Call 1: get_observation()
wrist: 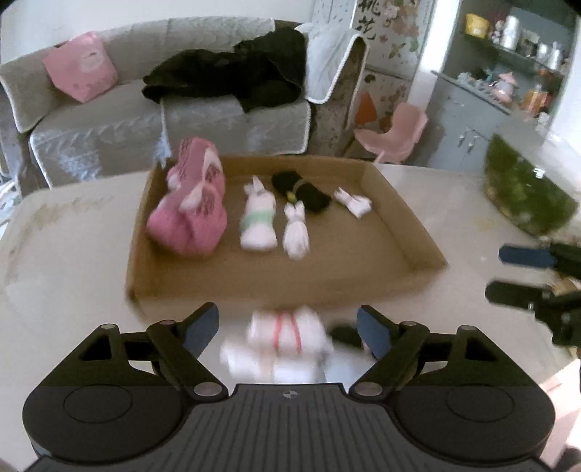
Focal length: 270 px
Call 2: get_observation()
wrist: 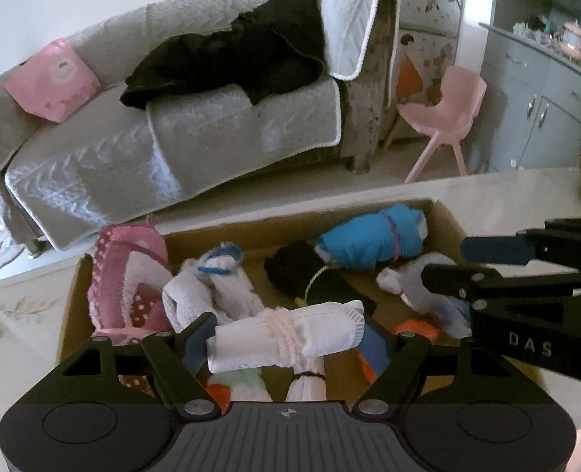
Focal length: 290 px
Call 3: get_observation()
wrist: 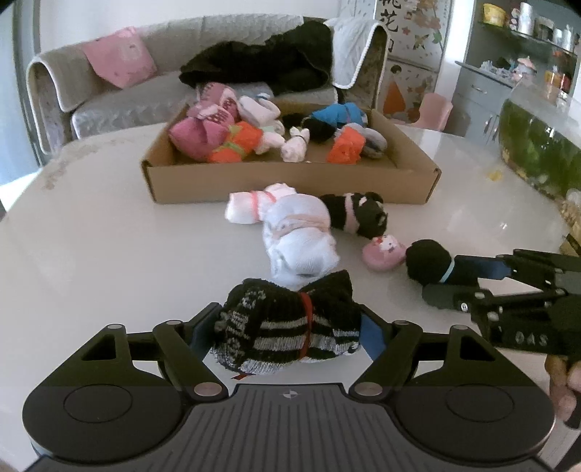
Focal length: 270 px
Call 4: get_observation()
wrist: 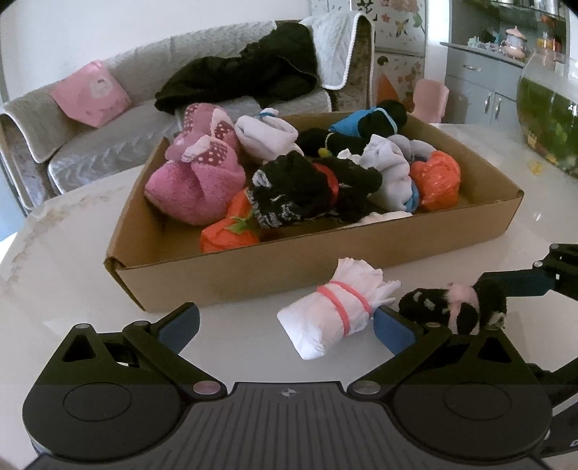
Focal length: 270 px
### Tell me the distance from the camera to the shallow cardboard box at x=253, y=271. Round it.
Approximately 15 centimeters

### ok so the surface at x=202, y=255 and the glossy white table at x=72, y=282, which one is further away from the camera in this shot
The glossy white table at x=72, y=282

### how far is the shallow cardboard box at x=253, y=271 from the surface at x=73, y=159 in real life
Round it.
Approximately 107 centimeters

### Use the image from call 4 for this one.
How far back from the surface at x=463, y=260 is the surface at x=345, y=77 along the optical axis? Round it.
Approximately 68 centimeters

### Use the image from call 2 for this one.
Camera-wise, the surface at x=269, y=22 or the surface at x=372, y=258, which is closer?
The surface at x=372, y=258

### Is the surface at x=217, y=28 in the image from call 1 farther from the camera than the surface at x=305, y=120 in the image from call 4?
Yes

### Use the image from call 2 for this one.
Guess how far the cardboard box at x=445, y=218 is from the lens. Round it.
Approximately 23 centimeters

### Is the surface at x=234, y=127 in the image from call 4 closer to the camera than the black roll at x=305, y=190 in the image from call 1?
Yes

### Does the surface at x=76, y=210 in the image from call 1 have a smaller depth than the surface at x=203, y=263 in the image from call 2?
No

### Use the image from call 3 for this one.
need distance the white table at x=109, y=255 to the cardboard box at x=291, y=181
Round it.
Approximately 19 centimeters

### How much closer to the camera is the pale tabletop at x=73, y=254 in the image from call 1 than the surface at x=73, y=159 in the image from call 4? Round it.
51 centimeters

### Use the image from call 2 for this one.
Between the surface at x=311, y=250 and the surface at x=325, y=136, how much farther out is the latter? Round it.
Approximately 71 centimeters

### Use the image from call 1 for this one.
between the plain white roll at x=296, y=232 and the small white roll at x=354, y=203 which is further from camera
The small white roll

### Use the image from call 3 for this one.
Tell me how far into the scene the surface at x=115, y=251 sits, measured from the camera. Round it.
Approximately 22 centimeters

